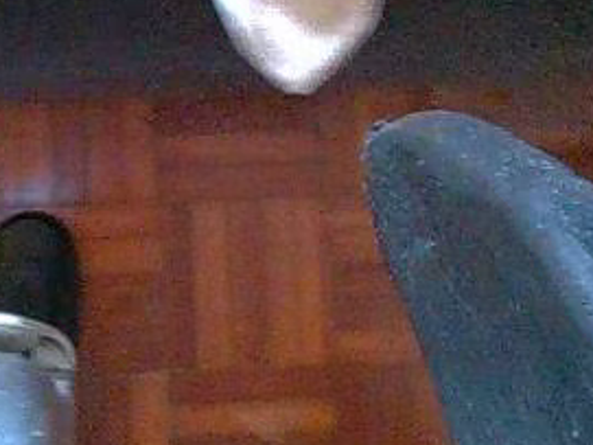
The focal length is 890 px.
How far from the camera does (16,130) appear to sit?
0.672 metres

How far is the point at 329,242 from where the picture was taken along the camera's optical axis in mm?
747

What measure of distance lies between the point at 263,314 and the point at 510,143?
0.659m

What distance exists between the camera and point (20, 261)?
0.647 meters

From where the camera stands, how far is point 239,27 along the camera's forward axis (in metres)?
0.163

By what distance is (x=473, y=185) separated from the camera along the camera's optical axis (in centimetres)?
8.3

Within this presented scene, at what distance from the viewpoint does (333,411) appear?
2.496ft

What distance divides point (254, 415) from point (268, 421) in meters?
0.012

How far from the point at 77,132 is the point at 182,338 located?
0.622ft

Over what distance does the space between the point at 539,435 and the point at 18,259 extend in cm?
61.9

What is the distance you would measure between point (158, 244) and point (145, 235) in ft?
0.043

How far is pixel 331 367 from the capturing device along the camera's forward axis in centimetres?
75.7

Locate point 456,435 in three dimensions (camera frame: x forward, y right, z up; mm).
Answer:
(93, 15, -21)

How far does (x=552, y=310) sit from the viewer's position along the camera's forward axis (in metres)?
0.071

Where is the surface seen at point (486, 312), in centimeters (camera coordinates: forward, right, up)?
(8.2, 1.6, -0.8)

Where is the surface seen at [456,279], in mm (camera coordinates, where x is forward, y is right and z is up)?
(89, 15, -5)

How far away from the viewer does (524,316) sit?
0.245ft
